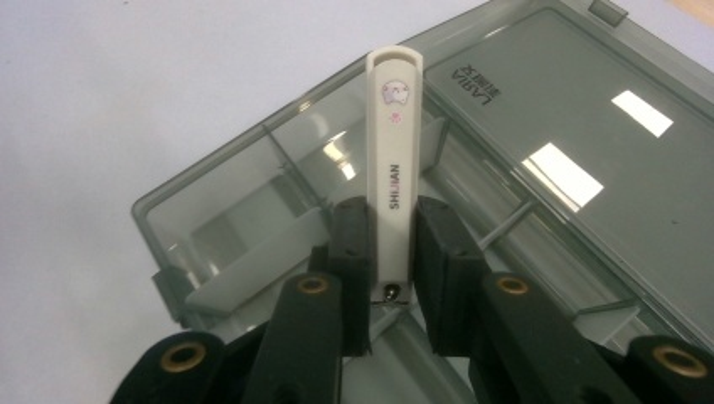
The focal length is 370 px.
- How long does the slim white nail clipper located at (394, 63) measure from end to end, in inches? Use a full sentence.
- In real life, the slim white nail clipper located at (394, 63) is about 2.5 inches long.
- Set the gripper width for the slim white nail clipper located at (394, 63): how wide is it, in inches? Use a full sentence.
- To fit around the slim white nail clipper located at (394, 63), the fingers should spread 0.5 inches.
